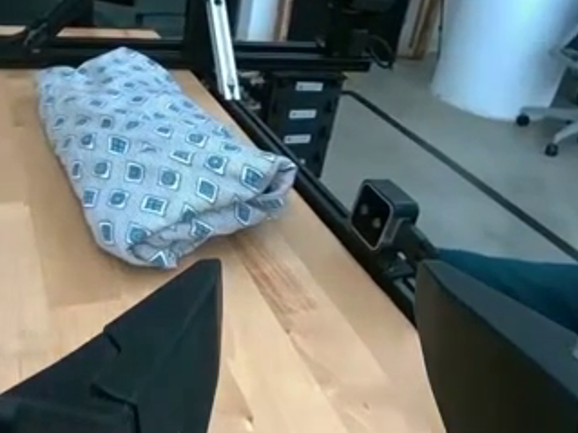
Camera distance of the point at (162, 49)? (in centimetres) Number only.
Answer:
85.2
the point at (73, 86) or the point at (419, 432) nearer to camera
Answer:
point at (419, 432)
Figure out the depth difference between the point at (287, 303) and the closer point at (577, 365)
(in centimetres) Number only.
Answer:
36.5
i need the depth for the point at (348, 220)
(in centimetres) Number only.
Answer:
53.9
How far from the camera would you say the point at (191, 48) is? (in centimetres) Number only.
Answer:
83.7
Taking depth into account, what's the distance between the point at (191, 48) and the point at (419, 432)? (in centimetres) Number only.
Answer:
64.6
